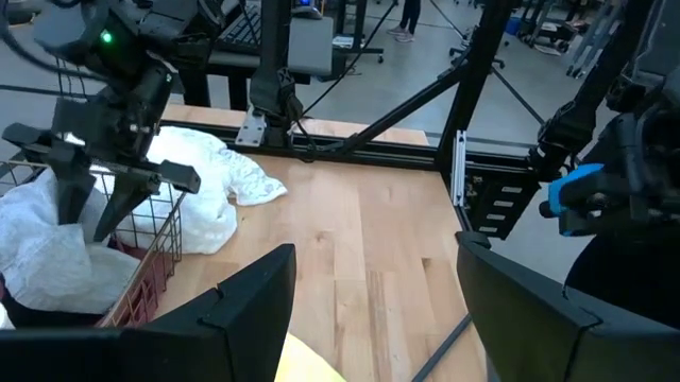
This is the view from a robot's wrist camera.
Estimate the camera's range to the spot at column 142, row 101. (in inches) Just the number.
14.0
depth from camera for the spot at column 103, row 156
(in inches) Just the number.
13.1
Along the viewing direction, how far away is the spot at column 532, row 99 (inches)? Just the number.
139.4
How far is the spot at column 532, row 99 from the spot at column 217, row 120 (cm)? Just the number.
364.9
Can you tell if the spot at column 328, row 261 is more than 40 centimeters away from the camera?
yes
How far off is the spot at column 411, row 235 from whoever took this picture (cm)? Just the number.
59.4
